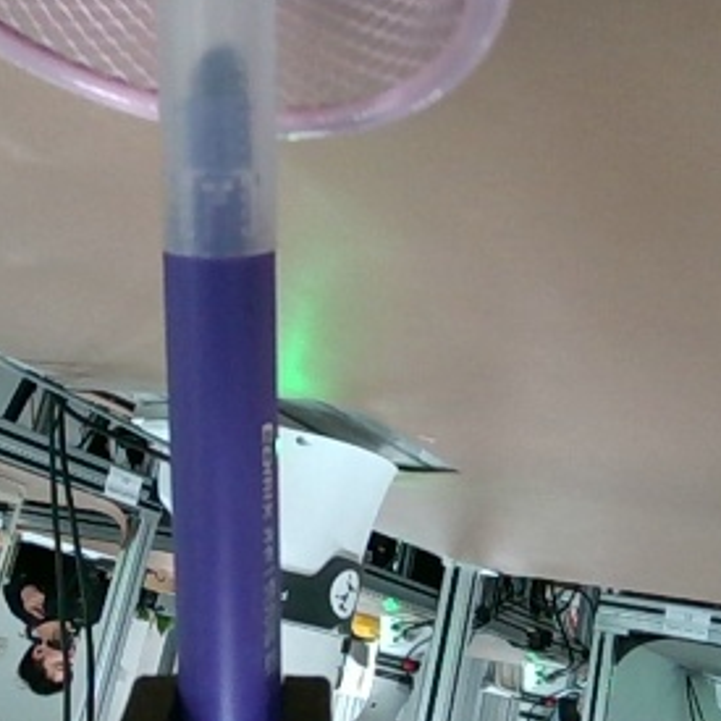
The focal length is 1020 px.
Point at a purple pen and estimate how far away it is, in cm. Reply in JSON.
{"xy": [216, 11], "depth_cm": 12.4}
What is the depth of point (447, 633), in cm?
161.4
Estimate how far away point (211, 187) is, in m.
0.128
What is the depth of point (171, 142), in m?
0.130
